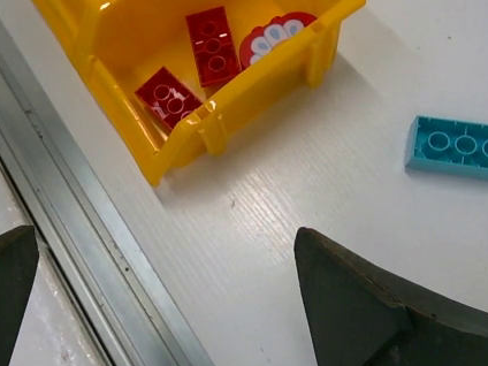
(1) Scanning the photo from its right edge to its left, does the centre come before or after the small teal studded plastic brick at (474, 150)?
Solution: after
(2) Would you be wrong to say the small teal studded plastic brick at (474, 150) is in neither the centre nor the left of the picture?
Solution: no
